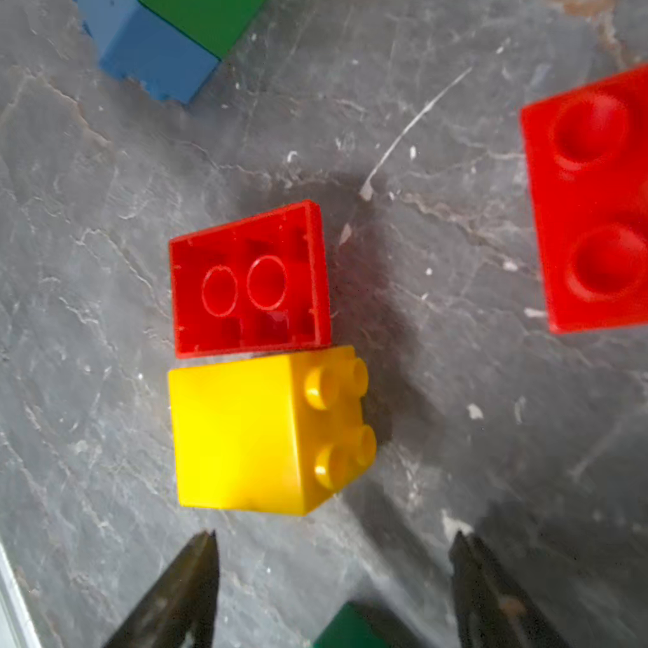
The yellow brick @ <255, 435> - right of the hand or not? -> no
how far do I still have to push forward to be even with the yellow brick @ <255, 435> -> approximately 1.0 centimetres
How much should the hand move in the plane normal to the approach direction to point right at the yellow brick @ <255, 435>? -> 2.0 centimetres to the left and 2.2 centimetres up
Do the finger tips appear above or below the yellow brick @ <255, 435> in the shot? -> below
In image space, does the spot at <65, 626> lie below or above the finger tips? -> below
